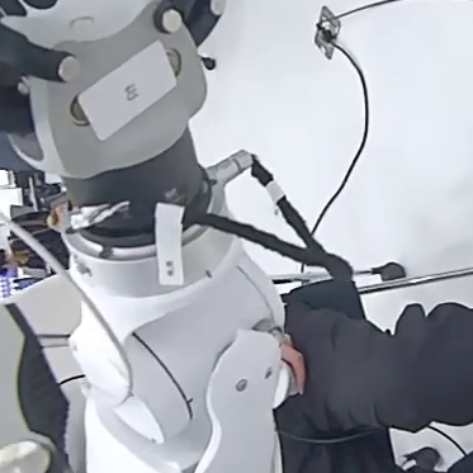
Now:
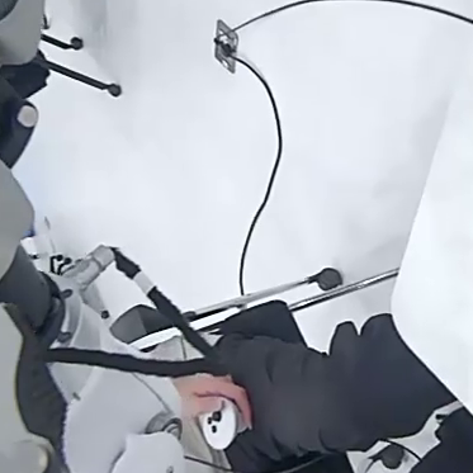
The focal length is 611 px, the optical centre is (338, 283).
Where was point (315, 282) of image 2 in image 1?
[377, 273]
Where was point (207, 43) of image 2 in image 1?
[309, 27]
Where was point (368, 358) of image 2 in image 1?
[433, 341]
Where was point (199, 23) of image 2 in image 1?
[304, 7]
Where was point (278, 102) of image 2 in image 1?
[370, 92]
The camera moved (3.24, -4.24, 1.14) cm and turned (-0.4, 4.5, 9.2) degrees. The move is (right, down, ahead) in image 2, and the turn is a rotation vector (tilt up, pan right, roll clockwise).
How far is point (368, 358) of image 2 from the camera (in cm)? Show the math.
Same point in image 1: (433, 341)
Lens distortion: small
With the camera's turn undone = (433, 341) rotated by (0.4, -4.5, -9.2) degrees = (392, 324)
Disparity in y = 324 - 358 = -34 px
Pixels from centre = 324 - 283 = 41 px
Depth = (focal length * move down - pixels from centre * move ahead) / disparity = (611 * (-4.24) - 41 * 1.14) / (-34) = (-2590.64 - 46.74) / (-34) = -2637.38 / (-34) = 77.6 cm
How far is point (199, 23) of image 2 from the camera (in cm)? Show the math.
Same point in image 1: (304, 7)
Lens distortion: too large to triangulate
Estimated depth ~ 188.5 cm
